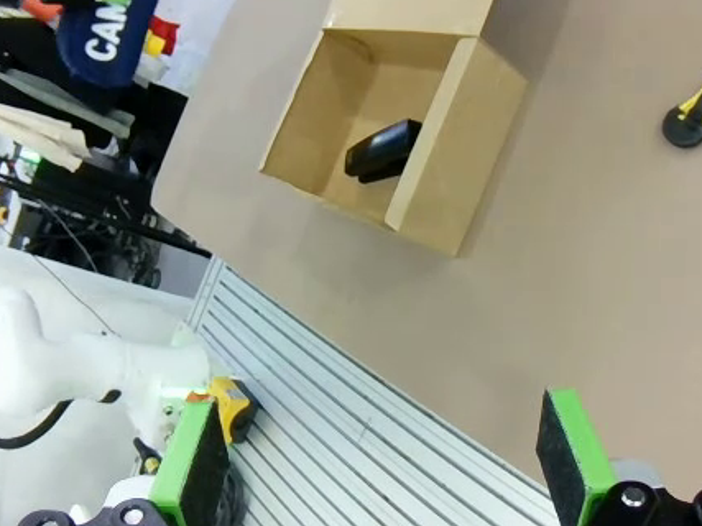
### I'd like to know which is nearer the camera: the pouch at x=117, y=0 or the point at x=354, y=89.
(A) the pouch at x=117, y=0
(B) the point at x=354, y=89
(A) the pouch at x=117, y=0

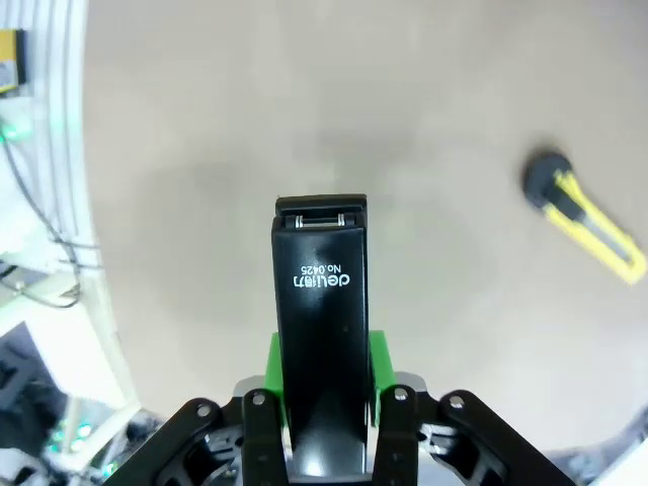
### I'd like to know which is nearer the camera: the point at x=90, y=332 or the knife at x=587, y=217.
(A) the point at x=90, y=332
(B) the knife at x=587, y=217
(B) the knife at x=587, y=217

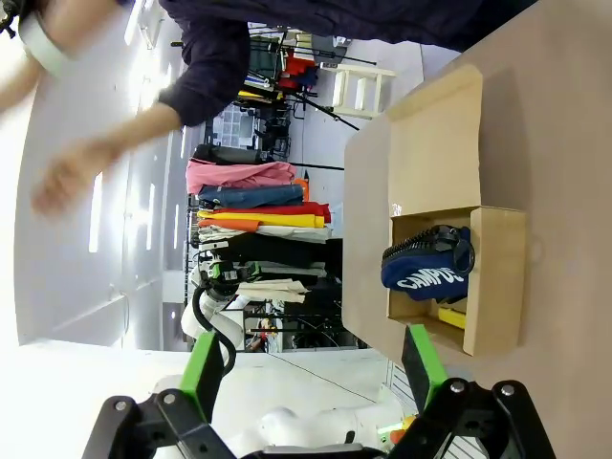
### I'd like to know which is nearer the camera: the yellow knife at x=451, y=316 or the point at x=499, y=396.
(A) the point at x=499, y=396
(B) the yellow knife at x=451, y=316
(A) the point at x=499, y=396

